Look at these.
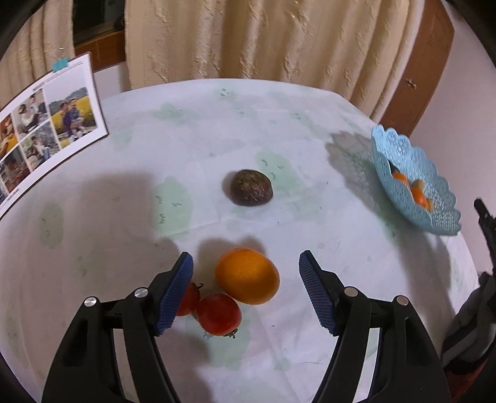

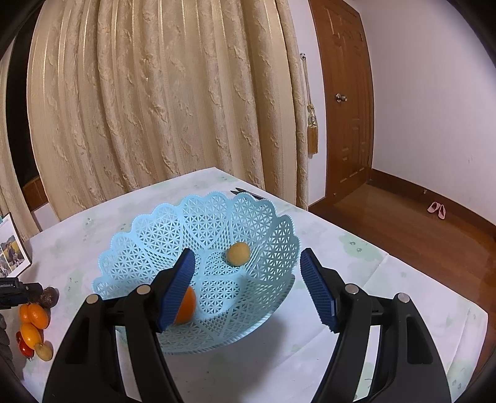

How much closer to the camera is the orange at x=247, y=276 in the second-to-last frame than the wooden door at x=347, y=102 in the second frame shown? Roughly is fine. 118cm
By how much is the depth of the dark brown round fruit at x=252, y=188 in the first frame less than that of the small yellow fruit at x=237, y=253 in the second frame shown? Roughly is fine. 4cm
